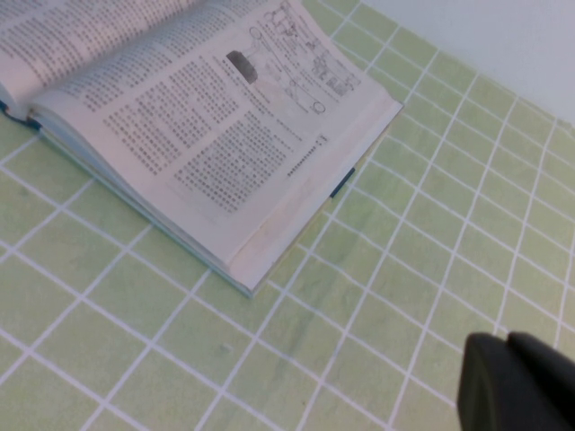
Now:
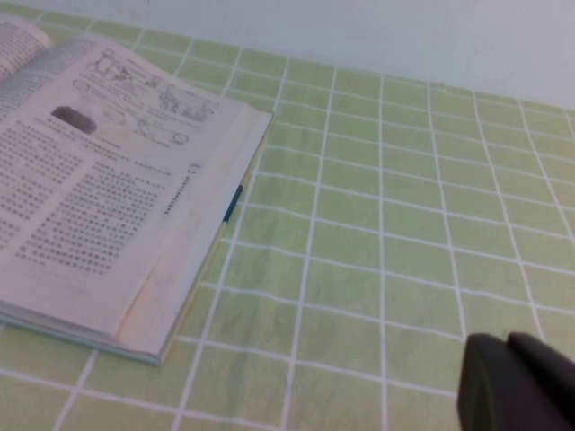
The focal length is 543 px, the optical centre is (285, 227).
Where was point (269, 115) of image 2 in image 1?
[400, 106]
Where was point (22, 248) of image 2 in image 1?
[180, 171]
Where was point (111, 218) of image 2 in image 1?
[247, 166]
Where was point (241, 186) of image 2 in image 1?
[353, 169]
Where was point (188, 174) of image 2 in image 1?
[315, 144]
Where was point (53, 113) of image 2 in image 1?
[228, 56]
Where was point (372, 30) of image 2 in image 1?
[526, 53]
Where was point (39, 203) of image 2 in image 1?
[199, 136]
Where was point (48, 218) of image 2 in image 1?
[202, 151]
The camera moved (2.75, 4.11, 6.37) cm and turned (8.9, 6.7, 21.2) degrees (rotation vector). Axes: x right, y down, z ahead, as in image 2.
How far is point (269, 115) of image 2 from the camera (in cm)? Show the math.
Same point in image 1: (400, 106)
Lens distortion: small
Without the rotation = (400, 106) rotated by (-8.9, -6.7, -21.2) degrees = (300, 171)
Shift in y = 171 - 115 = 56 px
Pixels from centre = 171 - 227 = -56 px
Depth = (focal length * move down - pixels from centre * move ahead) / shift = (543 * 4.11 - (-56) * 6.37) / 56 = (2231.73 - (-356.72)) / 56 = 2588.45 / 56 = 46.2 cm
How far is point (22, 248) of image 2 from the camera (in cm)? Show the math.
Same point in image 1: (180, 171)
Lens distortion: small
Without the rotation = (180, 171) rotated by (-8.9, -6.7, -21.2) degrees = (115, 308)
Shift in x = 115 - 22 = 93 px
Pixels from centre = 115 - 285 = -170 px
Depth = (focal length * move right - pixels from centre * move ahead) / shift = (543 * 2.75 - (-170) * 6.37) / 93 = (1493.25 - (-1082.9)) / 93 = 2576.15 / 93 = 27.7 cm
